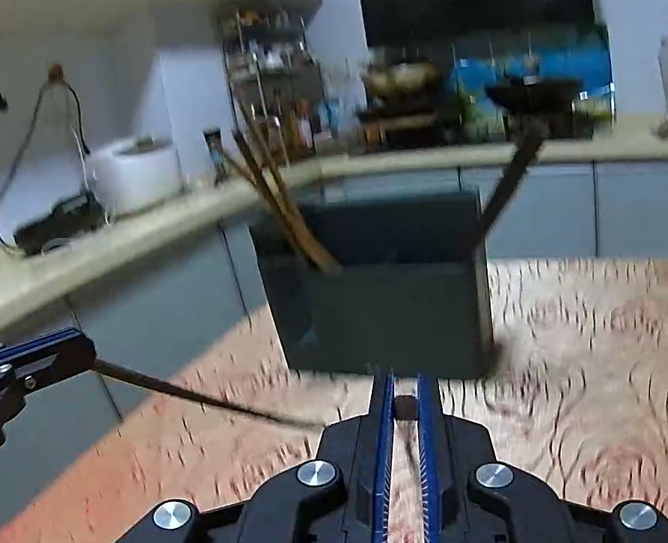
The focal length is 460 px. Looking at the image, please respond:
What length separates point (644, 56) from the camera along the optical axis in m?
1.212

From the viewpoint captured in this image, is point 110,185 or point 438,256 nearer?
point 438,256

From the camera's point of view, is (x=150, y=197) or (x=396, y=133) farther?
(x=396, y=133)

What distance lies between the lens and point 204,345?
1.028 meters

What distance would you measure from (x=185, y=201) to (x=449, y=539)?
1244 millimetres

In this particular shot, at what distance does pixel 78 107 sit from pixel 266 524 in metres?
1.644

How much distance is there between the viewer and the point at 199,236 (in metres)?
1.020

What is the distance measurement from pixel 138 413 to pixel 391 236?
33.0 cm

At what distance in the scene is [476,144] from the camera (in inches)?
48.46

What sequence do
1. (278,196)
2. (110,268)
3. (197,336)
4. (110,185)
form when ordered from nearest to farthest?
(278,196), (110,268), (197,336), (110,185)

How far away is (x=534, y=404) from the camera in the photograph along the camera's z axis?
1.123 feet

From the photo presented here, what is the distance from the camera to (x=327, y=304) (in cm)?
42.8

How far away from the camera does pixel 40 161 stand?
1.234m

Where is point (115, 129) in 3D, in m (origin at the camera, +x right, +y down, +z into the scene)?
(-0.792, -0.496, 1.456)

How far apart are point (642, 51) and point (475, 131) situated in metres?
0.706

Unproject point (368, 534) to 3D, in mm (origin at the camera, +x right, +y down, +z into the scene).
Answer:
(4, 45, 70)

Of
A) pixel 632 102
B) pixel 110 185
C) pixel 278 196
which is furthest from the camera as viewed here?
pixel 632 102

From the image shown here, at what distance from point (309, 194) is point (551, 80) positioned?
2.596 feet

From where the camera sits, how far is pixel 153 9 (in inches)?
49.39

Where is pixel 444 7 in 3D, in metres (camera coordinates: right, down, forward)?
(0.362, -0.944, 1.415)

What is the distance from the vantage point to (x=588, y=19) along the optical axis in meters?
1.187

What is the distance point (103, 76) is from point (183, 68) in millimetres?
315

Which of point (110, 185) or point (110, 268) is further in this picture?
point (110, 185)
